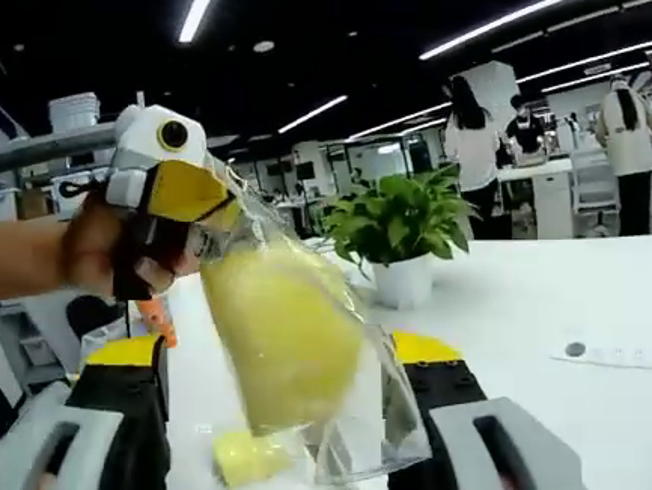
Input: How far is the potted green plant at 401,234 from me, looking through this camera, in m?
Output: Its depth is about 0.62 m.
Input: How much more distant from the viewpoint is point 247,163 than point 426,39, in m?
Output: Point 247,163 is farther by 2.32 m.
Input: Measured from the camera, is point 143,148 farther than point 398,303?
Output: no
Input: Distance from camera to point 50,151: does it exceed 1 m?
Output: yes
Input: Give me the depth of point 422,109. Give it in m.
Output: Somewhere near 5.24 m.
